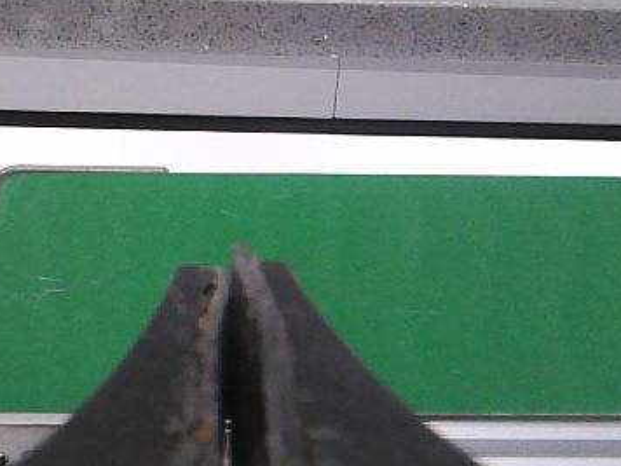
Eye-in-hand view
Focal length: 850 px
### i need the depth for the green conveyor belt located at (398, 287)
The camera is 33.3 cm from the green conveyor belt located at (398, 287).

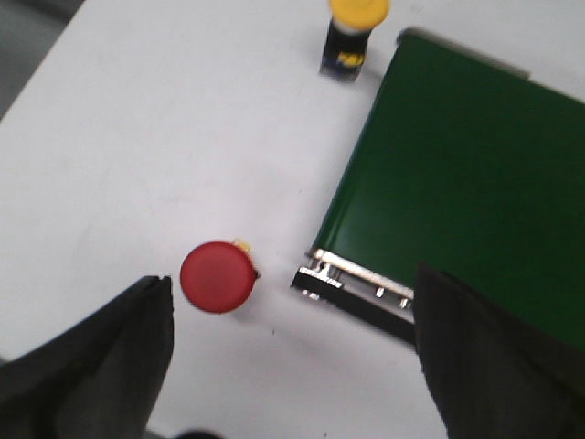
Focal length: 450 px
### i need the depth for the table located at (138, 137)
The camera is 32.3 cm from the table located at (138, 137).

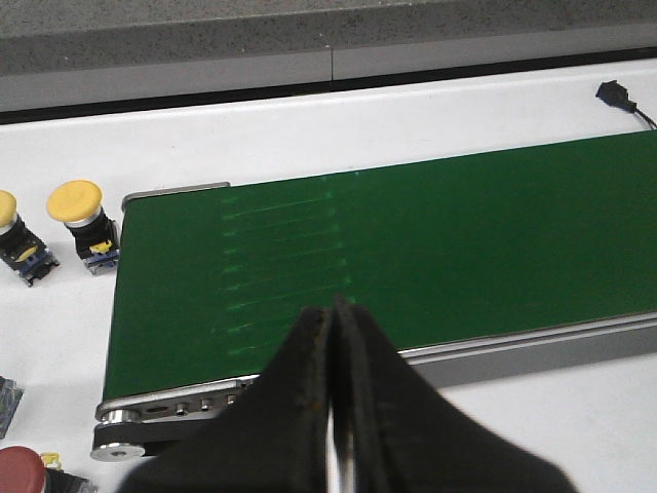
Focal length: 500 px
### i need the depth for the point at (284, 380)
The camera is 8.2 cm from the point at (284, 380).

